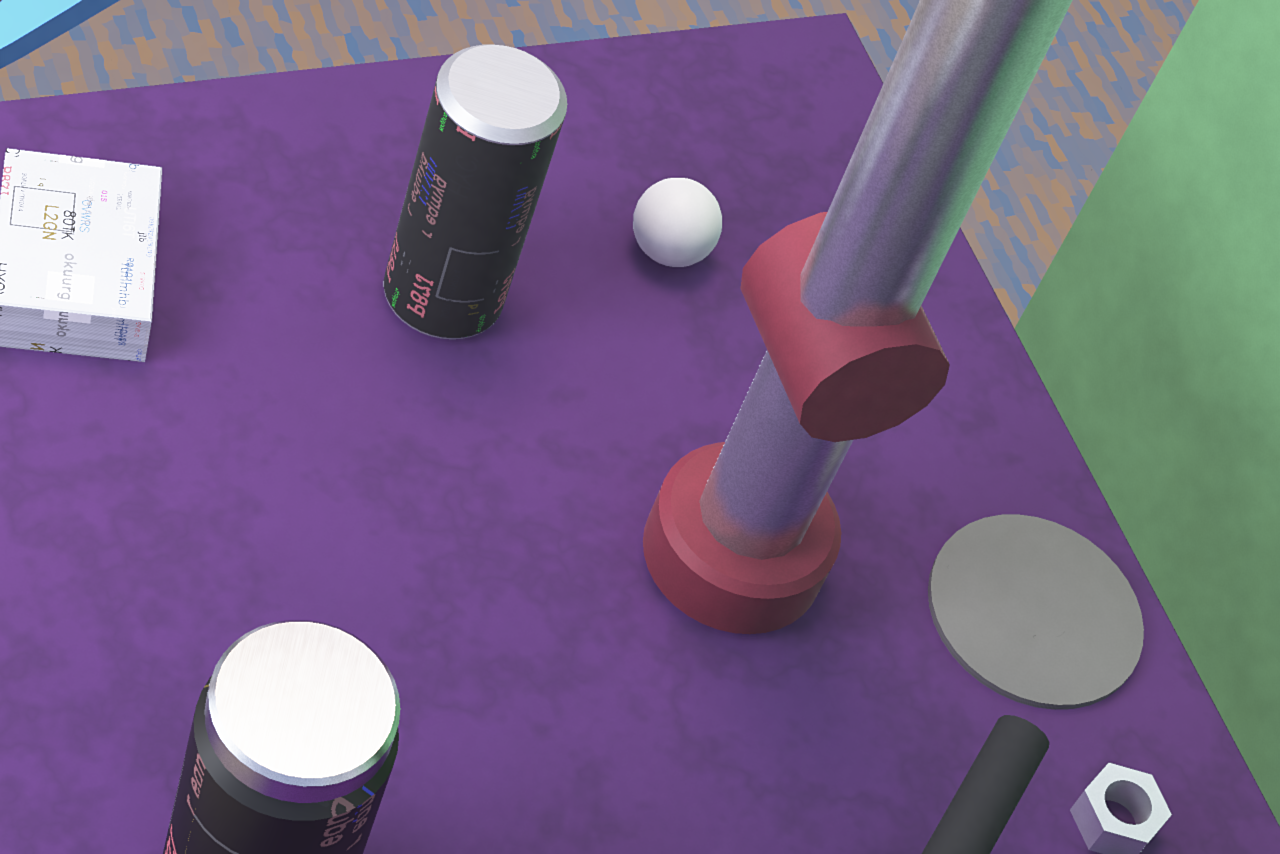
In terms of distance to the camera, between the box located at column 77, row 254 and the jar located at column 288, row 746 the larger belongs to the box.
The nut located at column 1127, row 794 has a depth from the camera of 44 in.
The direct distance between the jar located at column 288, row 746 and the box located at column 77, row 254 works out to 13 in.
